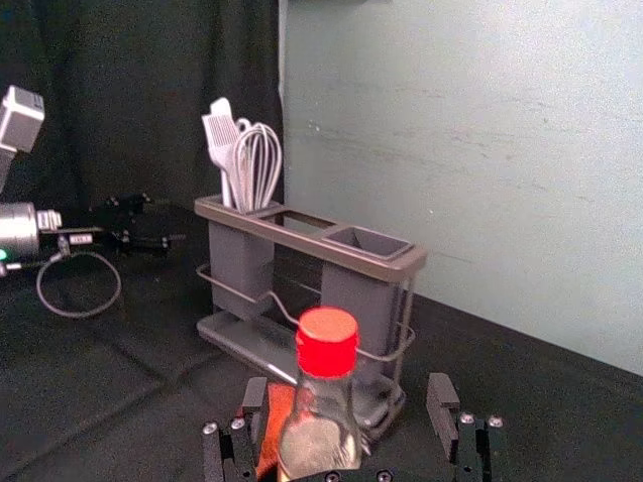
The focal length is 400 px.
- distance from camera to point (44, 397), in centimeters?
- approx. 36.5 centimeters
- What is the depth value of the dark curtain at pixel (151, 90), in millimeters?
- approx. 862 millimeters
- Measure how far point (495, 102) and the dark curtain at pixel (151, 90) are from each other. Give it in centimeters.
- approx. 70.9 centimeters
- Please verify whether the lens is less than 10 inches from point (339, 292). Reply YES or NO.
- NO
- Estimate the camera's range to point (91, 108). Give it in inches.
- approx. 31.5 inches
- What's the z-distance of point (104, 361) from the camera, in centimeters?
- approx. 40.9 centimeters
